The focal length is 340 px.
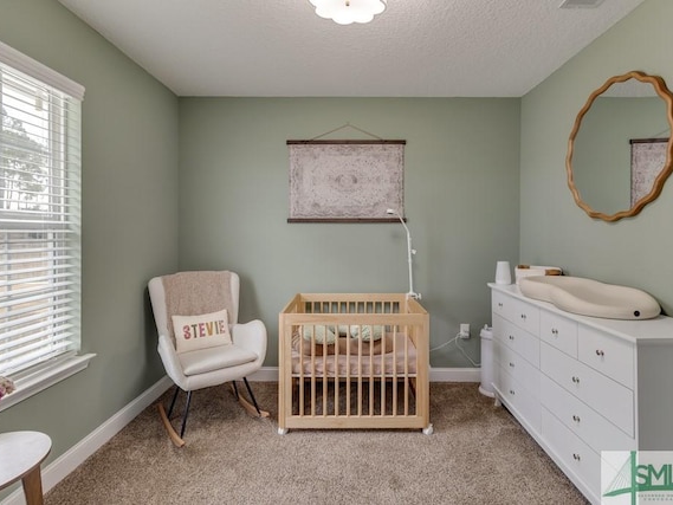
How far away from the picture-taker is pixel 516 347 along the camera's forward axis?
214cm

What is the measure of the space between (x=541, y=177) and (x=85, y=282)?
10.3 ft

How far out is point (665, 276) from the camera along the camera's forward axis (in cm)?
156

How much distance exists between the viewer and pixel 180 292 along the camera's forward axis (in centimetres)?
263

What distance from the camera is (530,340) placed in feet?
6.45

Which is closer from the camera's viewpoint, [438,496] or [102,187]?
[438,496]

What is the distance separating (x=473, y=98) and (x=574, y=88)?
0.82 metres

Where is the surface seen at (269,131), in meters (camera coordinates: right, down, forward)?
(-0.57, -1.03, 2.96)

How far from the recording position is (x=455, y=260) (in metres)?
2.92

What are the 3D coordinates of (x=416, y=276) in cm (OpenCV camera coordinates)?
(70, 21, 295)

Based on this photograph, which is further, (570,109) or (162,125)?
(162,125)

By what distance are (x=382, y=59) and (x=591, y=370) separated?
7.04 ft

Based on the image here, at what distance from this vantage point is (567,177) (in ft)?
7.38

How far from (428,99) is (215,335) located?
8.37ft

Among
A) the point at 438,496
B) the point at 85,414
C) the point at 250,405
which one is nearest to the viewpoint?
the point at 438,496

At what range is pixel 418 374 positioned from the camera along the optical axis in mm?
2187

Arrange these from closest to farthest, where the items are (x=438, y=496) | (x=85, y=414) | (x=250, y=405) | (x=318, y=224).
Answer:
(x=438, y=496) → (x=85, y=414) → (x=250, y=405) → (x=318, y=224)

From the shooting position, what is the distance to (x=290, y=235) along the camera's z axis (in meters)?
2.99

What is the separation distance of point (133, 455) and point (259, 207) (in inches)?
74.6

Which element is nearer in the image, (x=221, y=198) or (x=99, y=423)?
(x=99, y=423)

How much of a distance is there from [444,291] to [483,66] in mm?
1738

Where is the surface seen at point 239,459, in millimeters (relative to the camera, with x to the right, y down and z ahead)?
(-541, 1164, 1958)

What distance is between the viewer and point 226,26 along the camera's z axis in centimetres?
197
